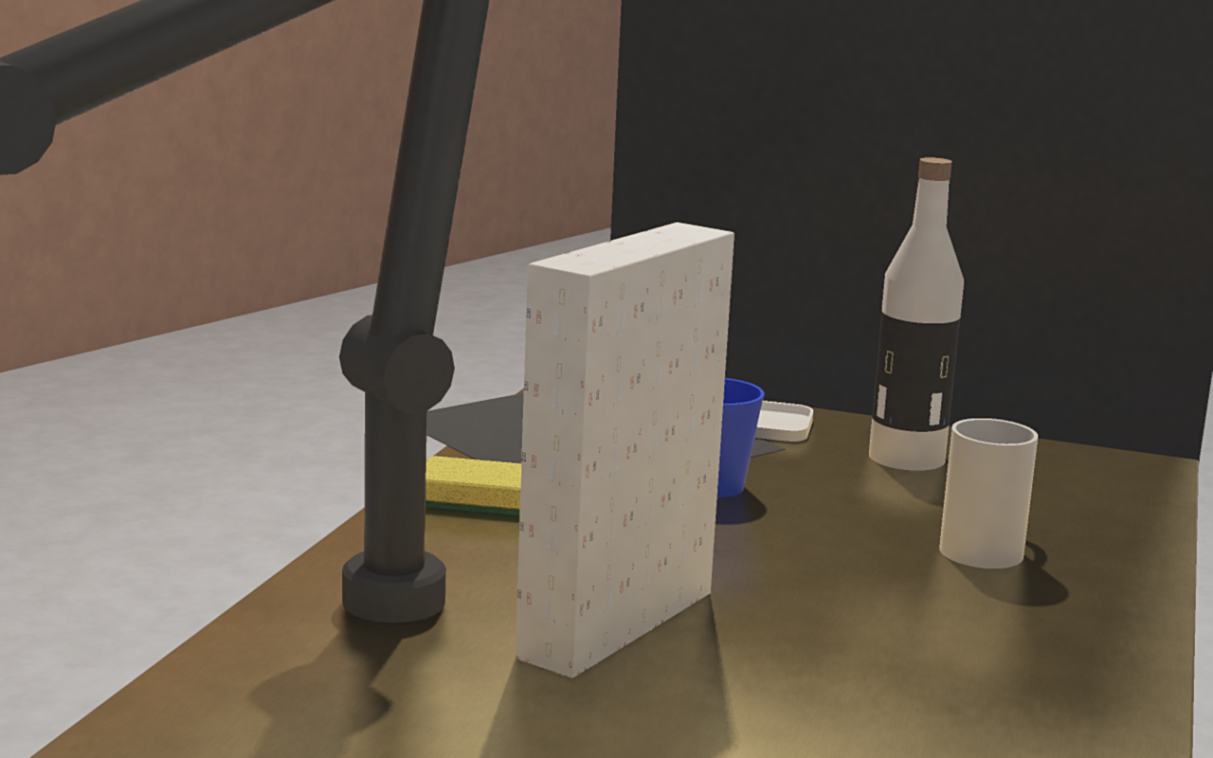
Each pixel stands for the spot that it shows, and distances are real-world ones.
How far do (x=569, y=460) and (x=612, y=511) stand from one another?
65 mm

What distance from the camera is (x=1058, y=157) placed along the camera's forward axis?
203.9 centimetres

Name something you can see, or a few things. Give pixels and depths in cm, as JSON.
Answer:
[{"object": "mug", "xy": [987, 493], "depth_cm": 149.8}, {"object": "box", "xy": [620, 441], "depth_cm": 127.1}]

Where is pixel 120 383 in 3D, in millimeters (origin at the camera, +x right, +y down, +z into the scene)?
(-1148, 10, 4205)

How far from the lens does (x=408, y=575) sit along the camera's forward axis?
1359mm

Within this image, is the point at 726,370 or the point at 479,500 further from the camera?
the point at 726,370

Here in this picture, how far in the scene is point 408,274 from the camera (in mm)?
1296

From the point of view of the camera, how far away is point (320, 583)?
1424 mm

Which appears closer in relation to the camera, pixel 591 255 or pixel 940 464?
pixel 591 255

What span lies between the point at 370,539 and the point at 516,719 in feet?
0.70

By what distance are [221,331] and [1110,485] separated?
331.5cm

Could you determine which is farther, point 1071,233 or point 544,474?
point 1071,233

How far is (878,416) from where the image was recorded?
1.76 meters

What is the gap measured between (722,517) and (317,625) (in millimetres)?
417

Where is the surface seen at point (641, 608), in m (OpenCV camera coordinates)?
(0.026, 0.174, 1.345)

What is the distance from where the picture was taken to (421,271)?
1.30m

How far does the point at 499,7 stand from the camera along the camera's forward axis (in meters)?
5.45

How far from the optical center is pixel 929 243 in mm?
1703
